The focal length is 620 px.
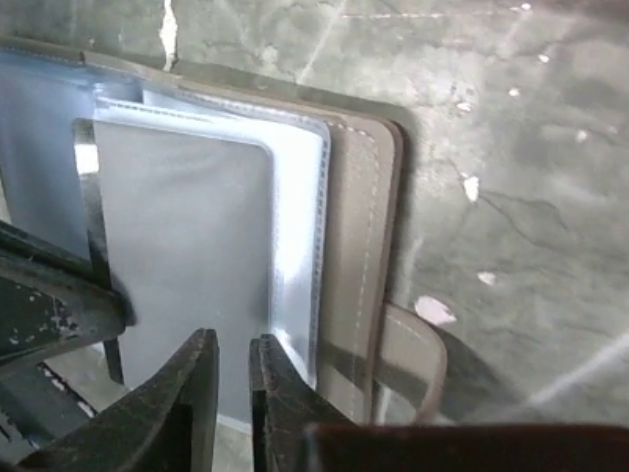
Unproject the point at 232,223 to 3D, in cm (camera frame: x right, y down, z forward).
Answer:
(-1.9, -0.3, 14.5)

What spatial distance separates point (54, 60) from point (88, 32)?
13 millimetres

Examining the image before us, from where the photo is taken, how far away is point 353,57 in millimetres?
123

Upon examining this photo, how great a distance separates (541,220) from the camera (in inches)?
4.39

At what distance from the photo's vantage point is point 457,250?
124mm

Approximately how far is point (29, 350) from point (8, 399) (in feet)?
0.613

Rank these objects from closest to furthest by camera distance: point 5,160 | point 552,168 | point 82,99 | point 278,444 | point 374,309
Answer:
point 278,444
point 552,168
point 374,309
point 82,99
point 5,160

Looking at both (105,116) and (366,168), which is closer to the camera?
(366,168)

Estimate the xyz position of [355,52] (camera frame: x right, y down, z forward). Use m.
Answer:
(0.008, -0.035, 0.122)

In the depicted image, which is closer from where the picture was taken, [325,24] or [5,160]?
[325,24]

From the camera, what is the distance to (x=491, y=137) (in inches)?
4.40

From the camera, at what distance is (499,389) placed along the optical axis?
12.9 centimetres

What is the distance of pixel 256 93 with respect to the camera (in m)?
0.140

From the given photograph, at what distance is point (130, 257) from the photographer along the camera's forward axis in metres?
0.165

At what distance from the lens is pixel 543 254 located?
0.372 ft

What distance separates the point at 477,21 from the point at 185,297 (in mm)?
97

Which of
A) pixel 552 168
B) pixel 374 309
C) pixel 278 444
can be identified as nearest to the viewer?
pixel 278 444

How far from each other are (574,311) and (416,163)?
0.039m

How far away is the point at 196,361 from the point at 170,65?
7.9 centimetres

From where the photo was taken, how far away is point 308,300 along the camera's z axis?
142 millimetres

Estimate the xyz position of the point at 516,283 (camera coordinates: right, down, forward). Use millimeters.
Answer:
(37, 9, 118)

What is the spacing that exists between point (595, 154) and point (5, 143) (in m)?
0.175

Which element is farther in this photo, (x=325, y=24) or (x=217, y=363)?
(x=217, y=363)
